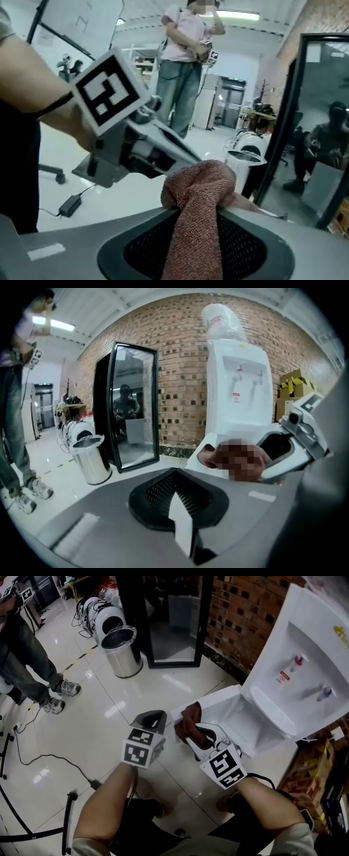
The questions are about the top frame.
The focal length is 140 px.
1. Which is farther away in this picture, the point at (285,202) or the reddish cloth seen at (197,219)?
the point at (285,202)
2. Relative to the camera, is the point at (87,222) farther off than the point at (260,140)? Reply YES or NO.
NO
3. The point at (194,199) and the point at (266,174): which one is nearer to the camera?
the point at (194,199)
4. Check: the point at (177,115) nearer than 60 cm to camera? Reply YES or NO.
NO
